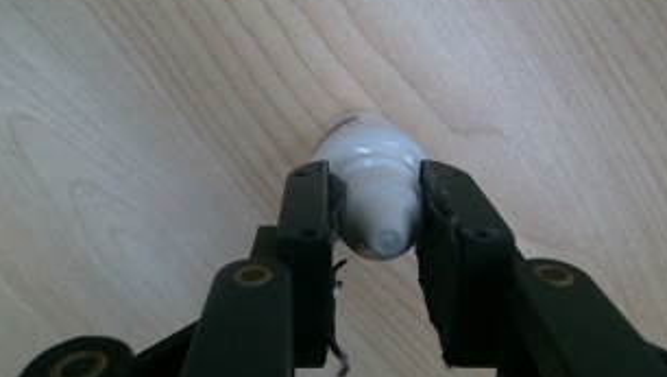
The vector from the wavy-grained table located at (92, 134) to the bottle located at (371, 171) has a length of 107 mm.
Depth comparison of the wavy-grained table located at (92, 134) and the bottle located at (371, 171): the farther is the wavy-grained table.
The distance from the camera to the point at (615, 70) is 155 mm.
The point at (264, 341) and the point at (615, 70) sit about 152 mm from each other.
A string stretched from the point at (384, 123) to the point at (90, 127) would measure 100 mm.
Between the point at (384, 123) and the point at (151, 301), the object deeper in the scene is the point at (151, 301).
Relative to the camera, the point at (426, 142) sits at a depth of 161 mm.
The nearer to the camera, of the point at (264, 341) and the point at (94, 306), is the point at (264, 341).
